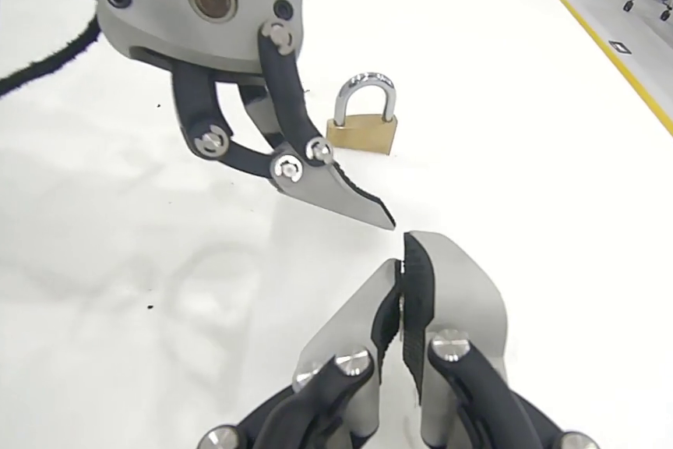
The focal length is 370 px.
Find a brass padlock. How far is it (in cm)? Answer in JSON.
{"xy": [369, 131], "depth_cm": 23.6}
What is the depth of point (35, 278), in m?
0.173
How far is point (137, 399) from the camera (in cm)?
15.5
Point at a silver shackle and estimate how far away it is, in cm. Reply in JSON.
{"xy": [366, 79], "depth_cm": 21.0}
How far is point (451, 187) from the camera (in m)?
0.253
